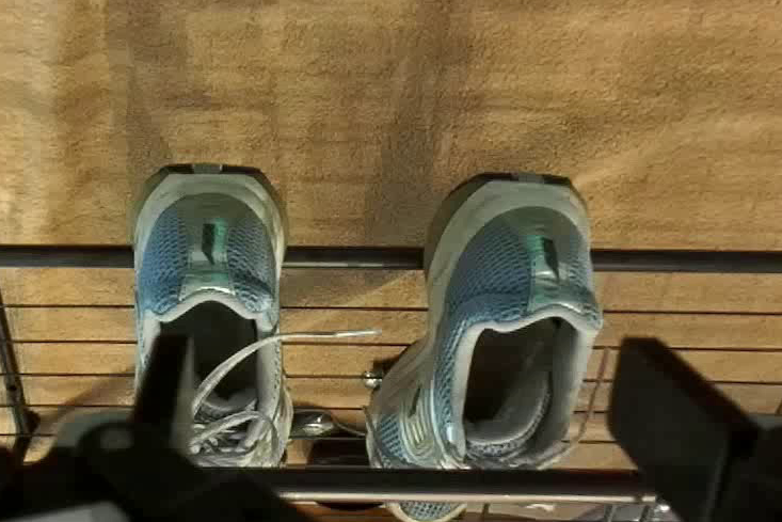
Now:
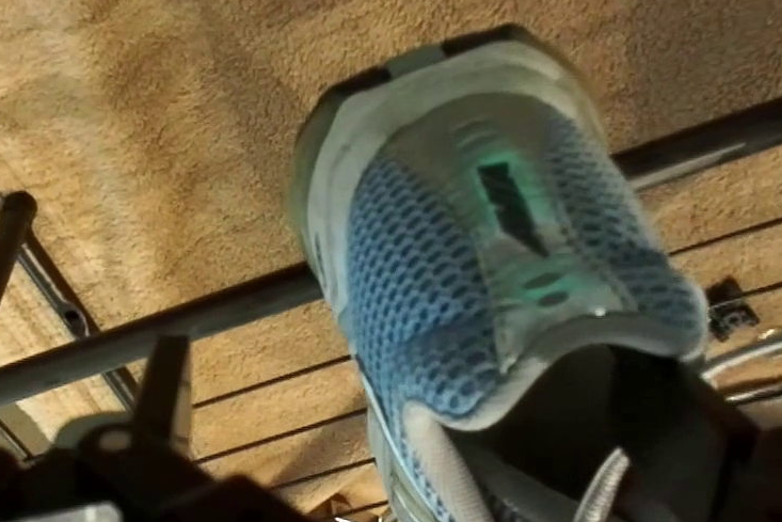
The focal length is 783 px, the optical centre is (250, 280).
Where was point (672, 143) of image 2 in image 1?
[326, 250]
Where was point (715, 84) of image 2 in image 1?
[408, 235]
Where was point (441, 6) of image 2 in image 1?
[268, 133]
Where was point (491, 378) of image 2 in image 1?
[174, 301]
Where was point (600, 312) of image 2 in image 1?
[220, 290]
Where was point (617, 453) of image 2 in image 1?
[225, 362]
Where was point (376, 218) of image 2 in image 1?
[161, 230]
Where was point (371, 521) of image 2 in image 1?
hidden
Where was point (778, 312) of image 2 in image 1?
hidden
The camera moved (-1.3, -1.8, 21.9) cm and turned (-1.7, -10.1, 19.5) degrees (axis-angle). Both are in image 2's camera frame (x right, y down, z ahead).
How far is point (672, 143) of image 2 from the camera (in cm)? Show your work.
Same point in image 1: (326, 250)
Lens distortion: small
With the camera's turn undone = (326, 250) rotated by (1.7, 10.1, -19.5) degrees = (448, 177)
Disparity in x = 448 − 672 = -224 px
Pixels from centre = 448 − 250 = 198 px
Depth = (focal length × move right − pixels from centre × move ahead) / disparity = (783 × (-1.3) − 198 × 21.9) / (-224) = (-1017.9 − 4336.2) / (-224) = -5354.1 / (-224) = 23.9 cm
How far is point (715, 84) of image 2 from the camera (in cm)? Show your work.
Same point in image 1: (408, 235)
Lens distortion: small
With the camera's turn undone = (408, 235) rotated by (1.7, 10.1, -19.5) degrees = (526, 132)
Disparity in x = 526 − 715 = -189 px
Pixels from centre = 526 − 250 = 276 px
Depth = (focal length × move right − pixels from centre × move ahead) / disparity = (783 × (-1.3) − 276 × 21.9) / (-189) = (-1017.9 − 6044.4) / (-189) = -7062.3 / (-189) = 37.4 cm
